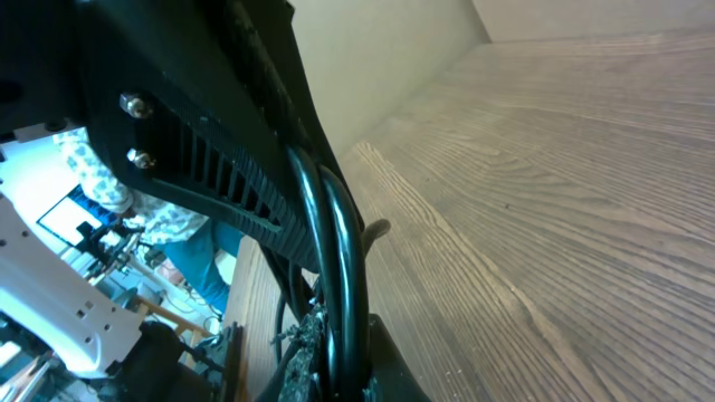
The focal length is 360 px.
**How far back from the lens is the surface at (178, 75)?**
Around 7.6 centimeters.

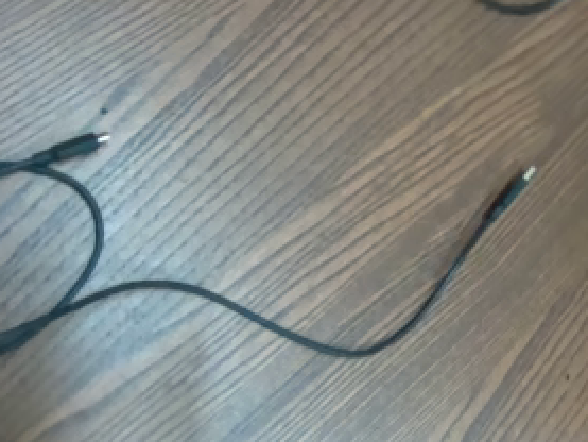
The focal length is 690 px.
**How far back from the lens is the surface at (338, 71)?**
Around 44.6 centimeters.

